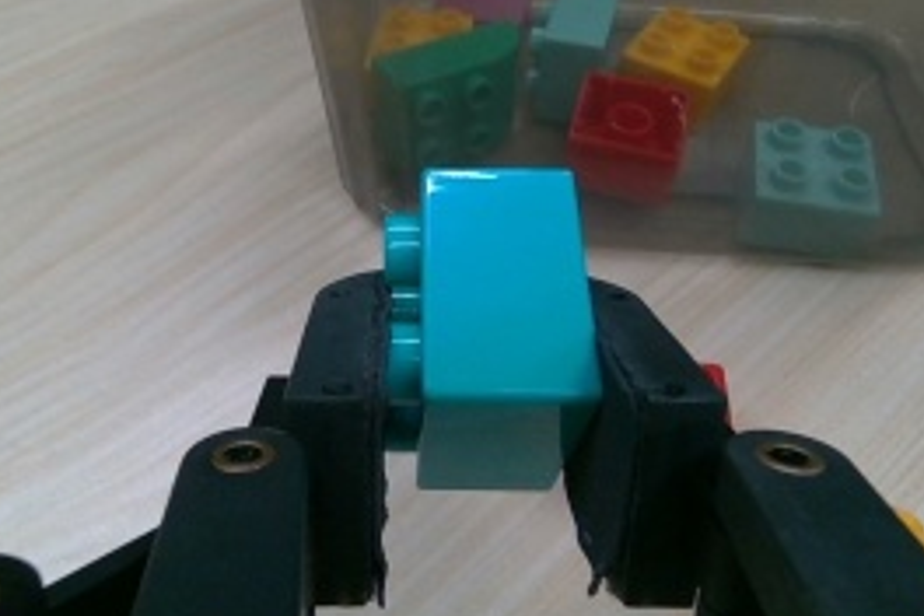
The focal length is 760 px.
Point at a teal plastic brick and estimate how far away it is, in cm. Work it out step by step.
Pixel: (568, 43)
Edges: (530, 44), (602, 59)
Size in pixels = √((602 − 530)² + (59 − 44)²) = 74 px
True size ≈ 1.6 cm
Depth = focal length × true size / size in pixels = 760 × 1.6 / 74 = 16.4 cm
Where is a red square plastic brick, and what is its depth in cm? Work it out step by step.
Pixel: (631, 120)
Edges: (571, 128), (685, 149)
Size in pixels = √((685 − 571)² + (149 − 128)²) = 116 px
True size ≈ 2.9 cm
Depth = focal length × true size / size in pixels = 760 × 2.9 / 116 = 19.0 cm
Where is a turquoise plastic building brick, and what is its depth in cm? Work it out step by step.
Pixel: (484, 257)
Edges: (488, 173), (498, 488)
Size in pixels = √((498 − 488)² + (488 − 173)²) = 315 px
True size ≈ 4.2 cm
Depth = focal length × true size / size in pixels = 760 × 4.2 / 315 = 10.1 cm
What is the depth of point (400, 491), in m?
0.181
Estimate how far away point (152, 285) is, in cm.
22.1
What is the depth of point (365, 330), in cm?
8.9
